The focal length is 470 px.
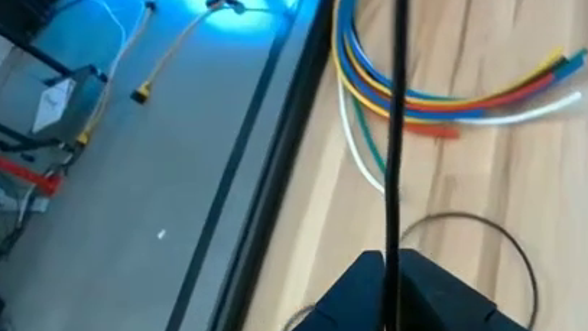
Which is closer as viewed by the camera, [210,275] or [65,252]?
[210,275]

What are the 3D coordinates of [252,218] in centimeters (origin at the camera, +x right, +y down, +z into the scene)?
(-3.5, 4.7, 41.0)

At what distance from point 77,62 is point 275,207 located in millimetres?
3564

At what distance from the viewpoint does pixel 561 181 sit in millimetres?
278

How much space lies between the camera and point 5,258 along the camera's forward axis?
2.771 meters

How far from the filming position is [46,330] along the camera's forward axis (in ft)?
6.921

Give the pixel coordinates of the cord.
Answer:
(392, 226)

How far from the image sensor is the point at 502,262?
276 mm

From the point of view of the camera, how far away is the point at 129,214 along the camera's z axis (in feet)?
7.187

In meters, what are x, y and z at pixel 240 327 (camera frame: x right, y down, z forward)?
(-0.042, 0.131, 0.377)

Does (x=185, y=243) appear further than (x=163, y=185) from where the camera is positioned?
No

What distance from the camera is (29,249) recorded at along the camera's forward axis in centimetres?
263.1

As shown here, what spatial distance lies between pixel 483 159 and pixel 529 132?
3.6 centimetres

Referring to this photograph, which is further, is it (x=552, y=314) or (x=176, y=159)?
(x=176, y=159)

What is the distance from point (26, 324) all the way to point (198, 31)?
5.620ft

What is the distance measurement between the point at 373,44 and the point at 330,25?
0.208 ft

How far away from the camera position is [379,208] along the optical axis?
354 mm

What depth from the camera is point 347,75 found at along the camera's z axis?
0.434 metres
